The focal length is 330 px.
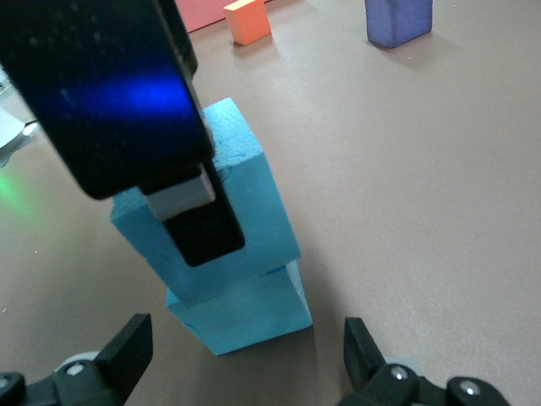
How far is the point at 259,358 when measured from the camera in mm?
188

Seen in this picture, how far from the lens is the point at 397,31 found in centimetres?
39.9

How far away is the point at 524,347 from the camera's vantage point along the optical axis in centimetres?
15.4

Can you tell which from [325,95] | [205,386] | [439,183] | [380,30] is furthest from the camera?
[380,30]

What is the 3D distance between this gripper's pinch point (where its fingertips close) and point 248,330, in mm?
23

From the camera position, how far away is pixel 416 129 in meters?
0.289

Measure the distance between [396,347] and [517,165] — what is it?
0.527ft

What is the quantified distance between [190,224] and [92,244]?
25.3 cm

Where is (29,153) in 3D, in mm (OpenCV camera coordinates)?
(-410, -86, 545)

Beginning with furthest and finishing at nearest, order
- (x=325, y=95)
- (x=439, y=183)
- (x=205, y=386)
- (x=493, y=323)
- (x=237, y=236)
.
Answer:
1. (x=325, y=95)
2. (x=439, y=183)
3. (x=205, y=386)
4. (x=493, y=323)
5. (x=237, y=236)

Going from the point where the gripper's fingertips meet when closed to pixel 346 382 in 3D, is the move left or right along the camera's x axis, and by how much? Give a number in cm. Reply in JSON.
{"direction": "right", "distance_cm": 4.8}

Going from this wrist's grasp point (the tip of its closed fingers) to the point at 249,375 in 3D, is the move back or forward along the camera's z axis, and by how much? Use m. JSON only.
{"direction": "forward", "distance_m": 0.019}

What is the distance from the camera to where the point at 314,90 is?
397mm

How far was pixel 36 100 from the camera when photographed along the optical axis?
0.072 m

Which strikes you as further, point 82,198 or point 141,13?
point 82,198

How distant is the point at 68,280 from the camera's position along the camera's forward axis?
11.30 inches

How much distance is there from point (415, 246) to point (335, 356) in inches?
3.39

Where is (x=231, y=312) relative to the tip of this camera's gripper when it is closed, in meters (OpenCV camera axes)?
(-0.011, -0.004, 0.006)

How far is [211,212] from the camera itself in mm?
109

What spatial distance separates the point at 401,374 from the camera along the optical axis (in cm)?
10.1

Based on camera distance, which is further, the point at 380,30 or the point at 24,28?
the point at 380,30

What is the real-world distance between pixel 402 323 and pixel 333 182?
12.9cm

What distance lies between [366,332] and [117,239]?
0.256 m

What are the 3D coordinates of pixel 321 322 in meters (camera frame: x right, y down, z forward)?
(0.029, 0.070, 0.192)

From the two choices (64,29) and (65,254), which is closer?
(64,29)

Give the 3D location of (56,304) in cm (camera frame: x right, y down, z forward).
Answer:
(-18.1, 8.3, 27.1)

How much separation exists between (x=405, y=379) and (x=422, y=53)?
1.280ft
